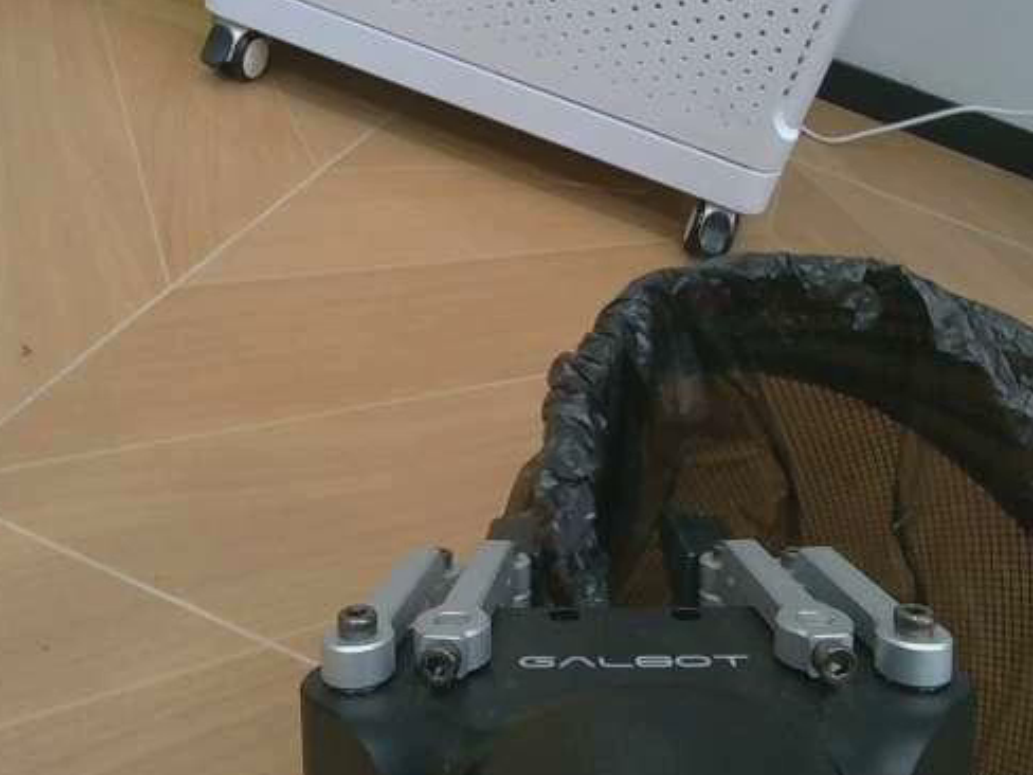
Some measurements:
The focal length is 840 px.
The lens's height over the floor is 40.9 centimetres.
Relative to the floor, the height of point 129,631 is 0.0 centimetres.
